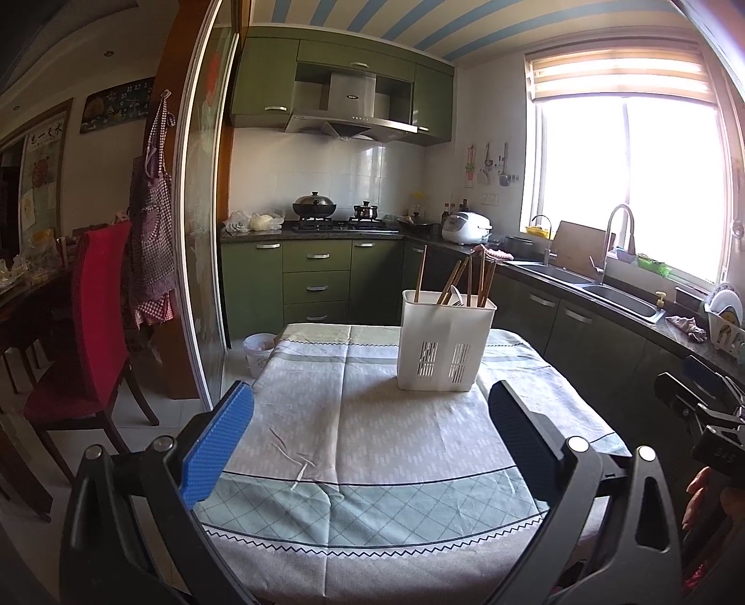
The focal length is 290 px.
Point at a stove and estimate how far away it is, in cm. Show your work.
Pixel: (368, 223)
Endpoints: (297, 223), (386, 226)
Apparent size = √((386 - 297)² + (226 - 223)²) = 89 px
Actual size ≈ 67.5 cm
Depth = focal length · actual size / apparent size = 290 · 67.5 / 89 = 219.9 cm
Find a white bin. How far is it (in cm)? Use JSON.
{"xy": [443, 339], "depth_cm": 42.3}
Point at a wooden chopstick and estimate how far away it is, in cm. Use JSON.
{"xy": [441, 299], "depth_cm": 42.3}
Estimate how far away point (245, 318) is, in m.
1.799
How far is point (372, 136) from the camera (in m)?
2.070
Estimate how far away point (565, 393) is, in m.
0.439
